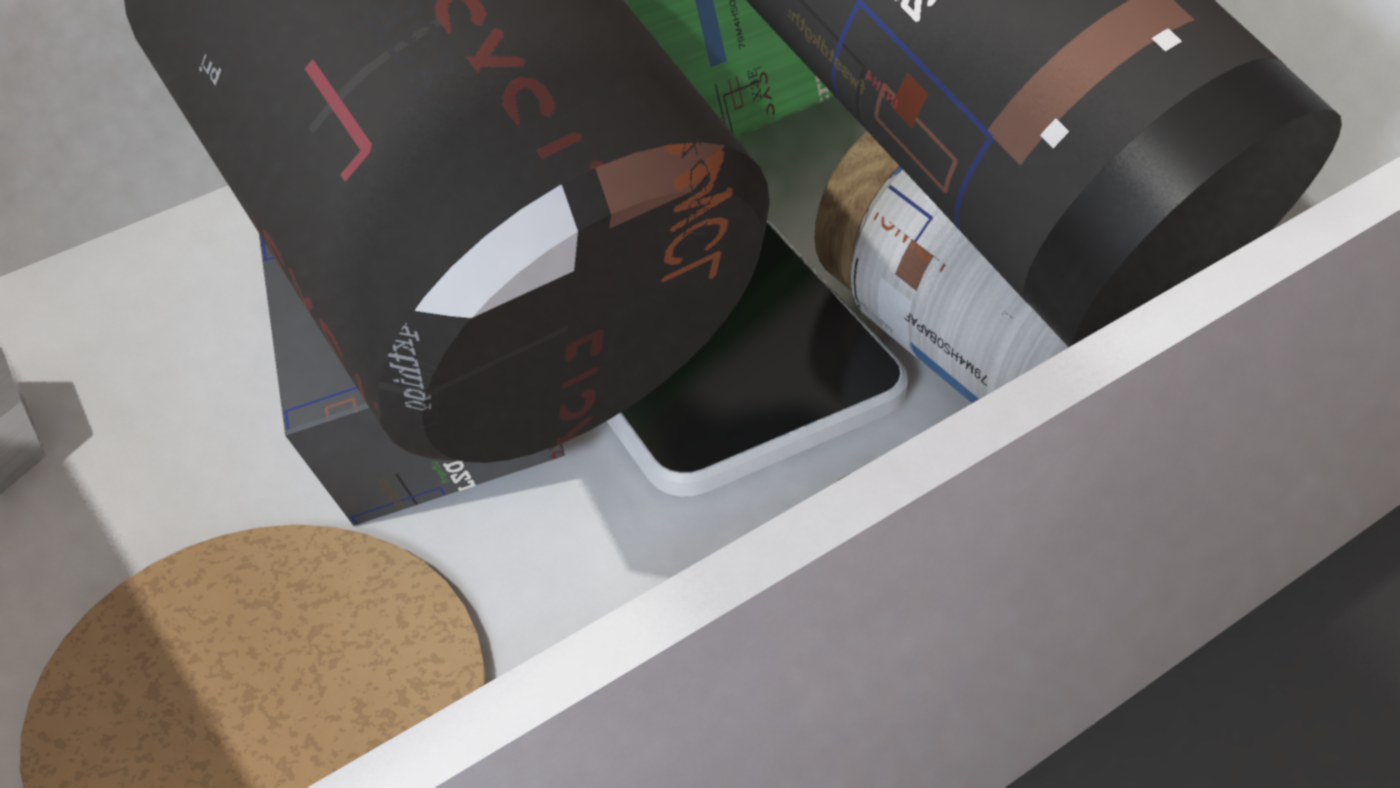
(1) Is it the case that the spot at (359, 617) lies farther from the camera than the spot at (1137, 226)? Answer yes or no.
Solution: Yes.
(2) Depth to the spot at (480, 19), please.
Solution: Approx. 11.4 inches.
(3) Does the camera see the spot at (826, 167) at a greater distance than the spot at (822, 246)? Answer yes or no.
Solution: Yes.
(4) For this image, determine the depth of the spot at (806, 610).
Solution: Approx. 9.5 inches.
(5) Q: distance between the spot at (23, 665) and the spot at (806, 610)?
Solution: Approx. 8.3 inches.
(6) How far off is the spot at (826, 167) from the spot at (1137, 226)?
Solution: Approx. 8.0 inches.
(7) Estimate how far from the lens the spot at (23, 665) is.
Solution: Approx. 14.4 inches.
